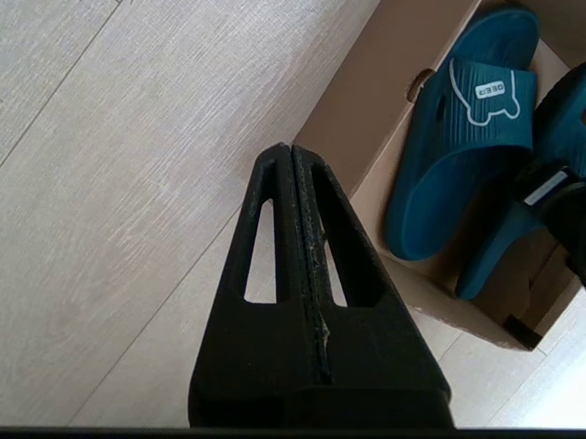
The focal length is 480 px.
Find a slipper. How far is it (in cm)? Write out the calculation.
Location: (468, 141)
Opposite edges: (441, 248), (504, 7)
Span in pixels = √((504 - 441)² + (248 - 7)²) = 249 px
Actual span ≈ 24.7 cm
Distance from the camera = focal length × actual span / span in pixels = 480 × 24.7 / 249 = 47.6 cm
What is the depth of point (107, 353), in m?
0.45
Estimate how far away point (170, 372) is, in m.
0.48
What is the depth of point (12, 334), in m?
0.41
